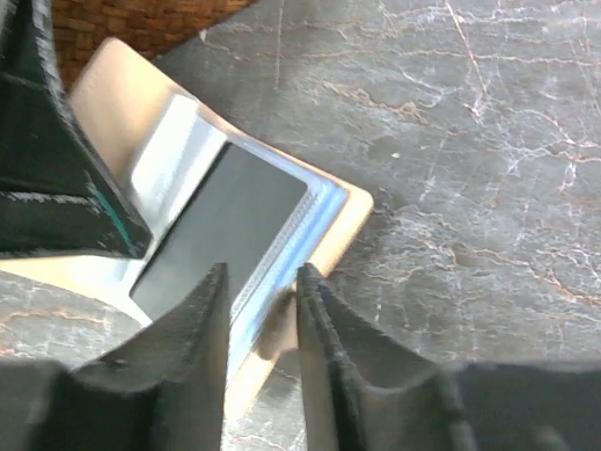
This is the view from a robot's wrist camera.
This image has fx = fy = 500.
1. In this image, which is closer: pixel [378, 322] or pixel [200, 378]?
pixel [200, 378]
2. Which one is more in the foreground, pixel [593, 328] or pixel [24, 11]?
pixel [24, 11]
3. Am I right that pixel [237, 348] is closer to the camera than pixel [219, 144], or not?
Yes
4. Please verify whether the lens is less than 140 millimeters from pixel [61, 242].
No
